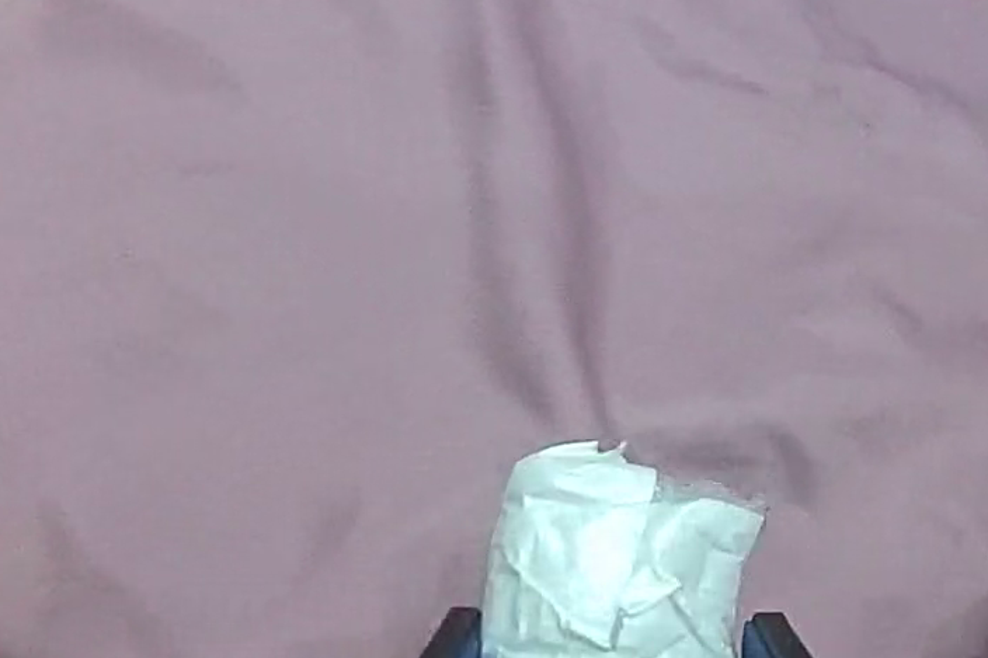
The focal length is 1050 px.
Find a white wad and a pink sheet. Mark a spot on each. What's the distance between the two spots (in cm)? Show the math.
White wad: pixel (619, 618), depth: about 13.7 cm
Pink sheet: pixel (633, 126), depth: about 30.7 cm
Difference in the image plane: about 10.9 cm
Depth difference = 30.7 - 13.7 = 17.0 cm
Straight-line distance = sqrt(difference in the image plane^2 + depth difference^2) = sqrt(10.9^2 + 17.0^2) = 20.2 cm
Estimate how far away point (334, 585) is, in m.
0.23
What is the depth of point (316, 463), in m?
0.24
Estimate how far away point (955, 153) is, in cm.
33.0
